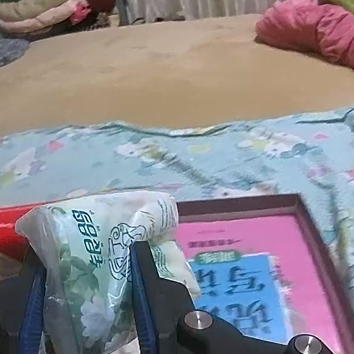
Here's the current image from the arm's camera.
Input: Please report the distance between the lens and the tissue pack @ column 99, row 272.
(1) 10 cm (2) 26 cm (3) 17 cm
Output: (1)
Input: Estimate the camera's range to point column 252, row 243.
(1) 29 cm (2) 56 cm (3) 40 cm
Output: (3)
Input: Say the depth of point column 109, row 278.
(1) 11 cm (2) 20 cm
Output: (1)
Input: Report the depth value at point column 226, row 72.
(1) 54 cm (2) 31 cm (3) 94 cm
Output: (3)
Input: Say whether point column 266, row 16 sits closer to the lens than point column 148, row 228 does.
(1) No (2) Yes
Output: (1)
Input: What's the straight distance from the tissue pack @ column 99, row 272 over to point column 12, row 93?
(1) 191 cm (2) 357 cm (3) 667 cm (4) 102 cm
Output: (4)
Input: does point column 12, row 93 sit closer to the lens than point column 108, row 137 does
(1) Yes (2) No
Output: (2)
